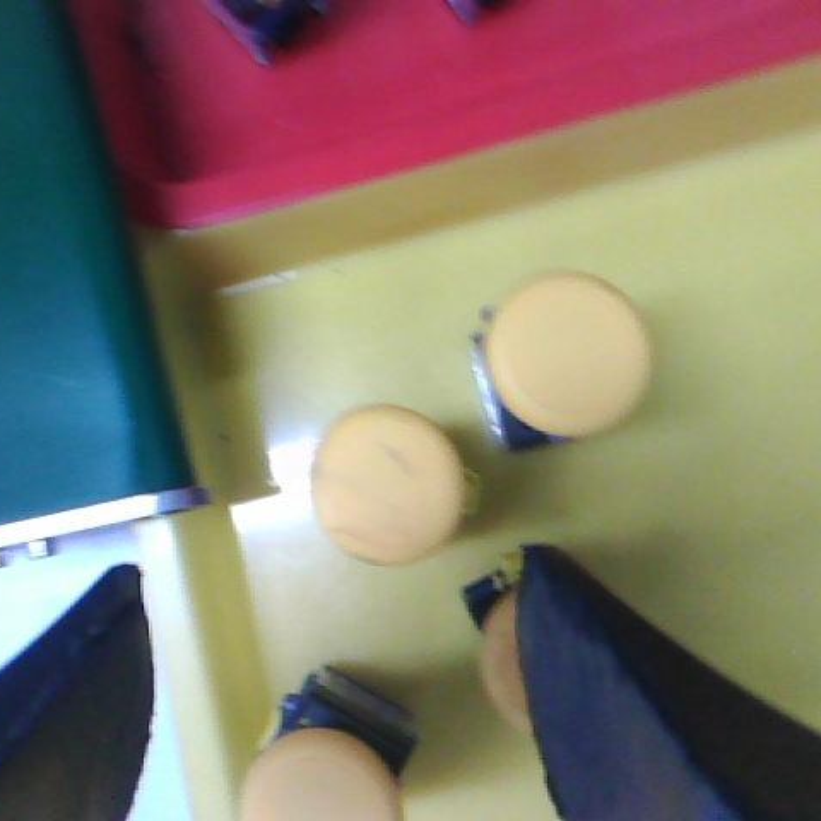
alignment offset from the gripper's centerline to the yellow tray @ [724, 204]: Right 12 centimetres, then up 3 centimetres.
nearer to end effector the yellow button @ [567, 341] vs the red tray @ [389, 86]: The yellow button.
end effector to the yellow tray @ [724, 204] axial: 17 centimetres.
